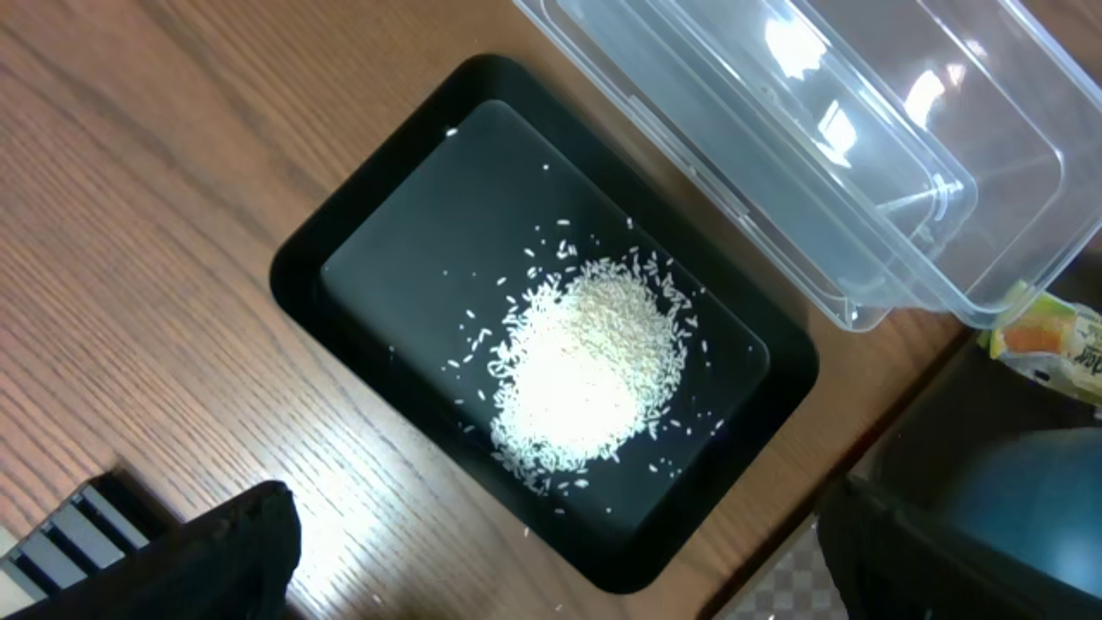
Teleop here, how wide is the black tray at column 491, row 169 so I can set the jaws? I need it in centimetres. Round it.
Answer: 20 centimetres.
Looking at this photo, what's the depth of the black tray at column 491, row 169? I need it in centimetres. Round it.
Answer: 35 centimetres.
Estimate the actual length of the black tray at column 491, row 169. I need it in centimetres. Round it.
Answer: 29 centimetres.
